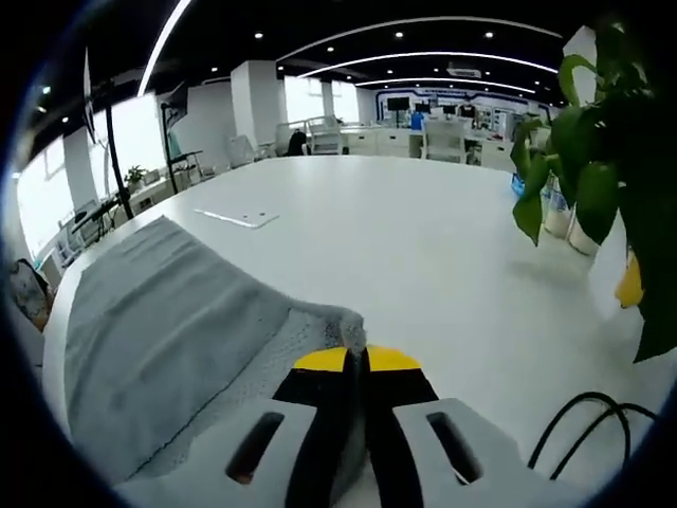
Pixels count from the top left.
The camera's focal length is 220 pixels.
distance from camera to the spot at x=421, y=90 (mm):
5552
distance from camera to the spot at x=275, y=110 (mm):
3955
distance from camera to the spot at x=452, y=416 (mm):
48
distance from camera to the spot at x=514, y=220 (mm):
288
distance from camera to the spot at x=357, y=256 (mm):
244
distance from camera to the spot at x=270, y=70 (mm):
3432
